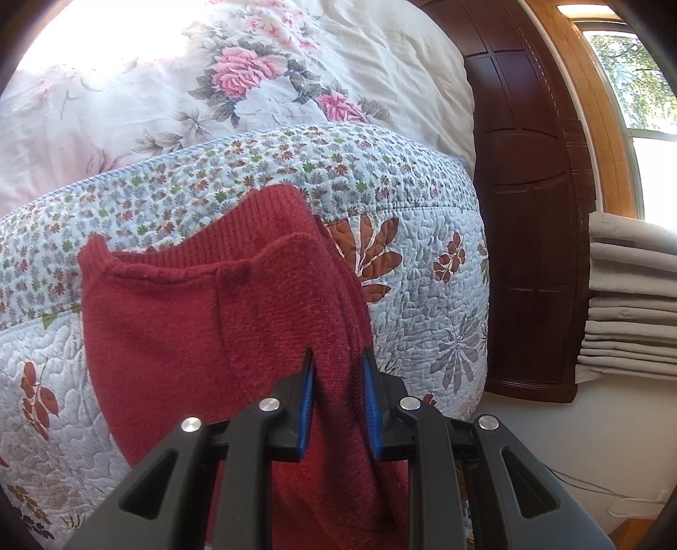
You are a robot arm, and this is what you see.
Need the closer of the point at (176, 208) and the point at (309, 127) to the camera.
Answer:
The point at (176, 208)
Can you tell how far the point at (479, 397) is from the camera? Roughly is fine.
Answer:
Around 0.58 metres
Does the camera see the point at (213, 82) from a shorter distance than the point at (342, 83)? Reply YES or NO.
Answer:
YES
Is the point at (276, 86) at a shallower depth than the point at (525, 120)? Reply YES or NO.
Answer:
YES
